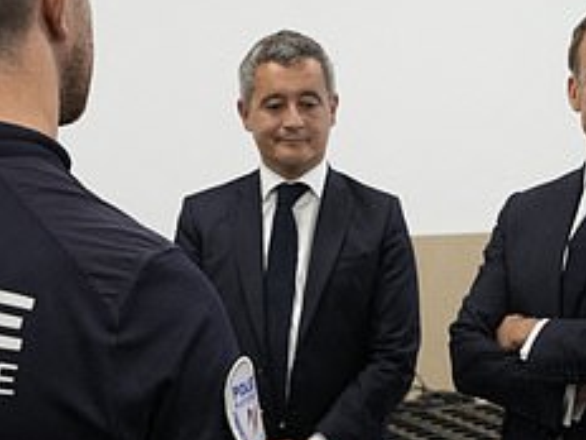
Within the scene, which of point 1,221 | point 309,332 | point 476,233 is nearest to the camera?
point 1,221

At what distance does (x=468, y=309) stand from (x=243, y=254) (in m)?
0.51

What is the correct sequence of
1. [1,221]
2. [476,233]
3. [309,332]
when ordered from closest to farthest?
[1,221] < [309,332] < [476,233]

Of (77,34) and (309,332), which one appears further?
(309,332)

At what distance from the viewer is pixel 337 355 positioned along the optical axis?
8.49 ft

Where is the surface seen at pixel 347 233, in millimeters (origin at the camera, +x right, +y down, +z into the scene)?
(115, 30, 2639)

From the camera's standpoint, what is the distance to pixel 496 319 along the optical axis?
2.37 m

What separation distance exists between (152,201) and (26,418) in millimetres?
3025

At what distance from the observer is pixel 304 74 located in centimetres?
263

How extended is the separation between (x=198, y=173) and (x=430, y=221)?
86 cm

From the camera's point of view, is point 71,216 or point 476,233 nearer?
point 71,216

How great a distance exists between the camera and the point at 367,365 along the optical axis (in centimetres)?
261

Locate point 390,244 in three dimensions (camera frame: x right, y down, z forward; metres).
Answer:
(0.21, 0.05, 2.66)

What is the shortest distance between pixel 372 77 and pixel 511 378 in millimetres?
2174

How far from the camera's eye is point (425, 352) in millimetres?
4151

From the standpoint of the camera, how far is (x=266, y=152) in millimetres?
2687

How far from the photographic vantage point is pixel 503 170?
4.44 m

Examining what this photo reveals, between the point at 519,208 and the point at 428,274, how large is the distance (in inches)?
69.6

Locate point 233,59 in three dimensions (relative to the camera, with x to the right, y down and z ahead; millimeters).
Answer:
(-191, -514, 4017)

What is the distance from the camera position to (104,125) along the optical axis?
3871 millimetres

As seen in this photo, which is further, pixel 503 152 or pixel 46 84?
pixel 503 152

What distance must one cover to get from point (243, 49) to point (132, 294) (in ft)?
10.3

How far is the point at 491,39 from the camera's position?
4427mm
